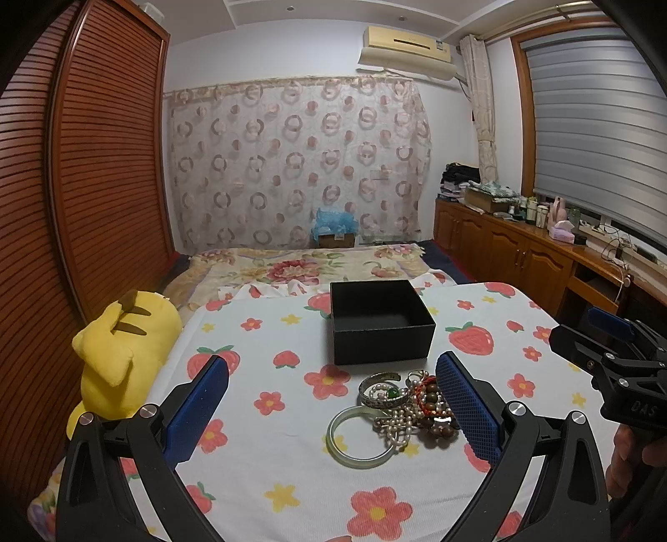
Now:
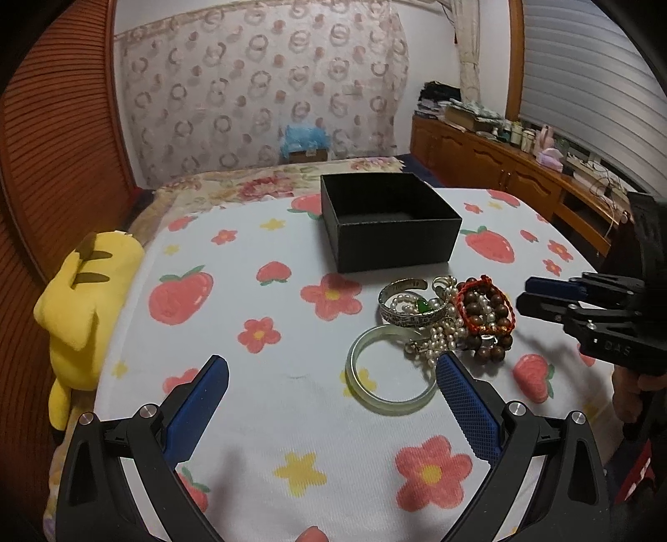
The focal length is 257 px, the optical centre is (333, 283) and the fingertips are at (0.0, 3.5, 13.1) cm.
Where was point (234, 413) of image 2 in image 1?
[241, 454]
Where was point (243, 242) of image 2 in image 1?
[266, 331]
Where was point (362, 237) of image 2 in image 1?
[353, 340]
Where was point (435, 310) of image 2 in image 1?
[397, 398]
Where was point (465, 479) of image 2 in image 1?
[405, 521]
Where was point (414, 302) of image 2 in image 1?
[388, 390]
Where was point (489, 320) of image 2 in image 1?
[441, 407]
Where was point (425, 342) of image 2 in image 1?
[387, 420]
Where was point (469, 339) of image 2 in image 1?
[423, 420]
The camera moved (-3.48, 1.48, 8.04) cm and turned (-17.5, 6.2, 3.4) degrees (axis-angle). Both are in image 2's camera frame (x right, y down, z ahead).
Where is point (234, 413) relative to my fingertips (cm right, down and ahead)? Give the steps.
Match in image 1: (241, 454)
Lens distortion: too large to triangulate
Estimated depth ≈ 15.3 cm
Right of the camera ≈ -6.9 cm
Down from the camera ≈ 9.1 cm
Offset = (right, down, depth) - fingertips = (-6.9, 9.1, 15.3) - (0.0, 3.5, 13.1) = (-6.9, 5.6, 2.2) cm
Between the fingers? no
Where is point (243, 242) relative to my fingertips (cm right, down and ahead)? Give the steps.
Match in image 1: (266, 331)
Lens distortion: too large to triangulate
Estimated depth ≈ 29.9 cm
Right of the camera ≈ -11.0 cm
Down from the camera ≈ -5.1 cm
Offset = (right, down, depth) - fingertips = (-11.0, -5.1, 29.9) - (0.0, 3.5, 13.1) = (-11.0, -8.6, 16.8) cm
Between the fingers? no
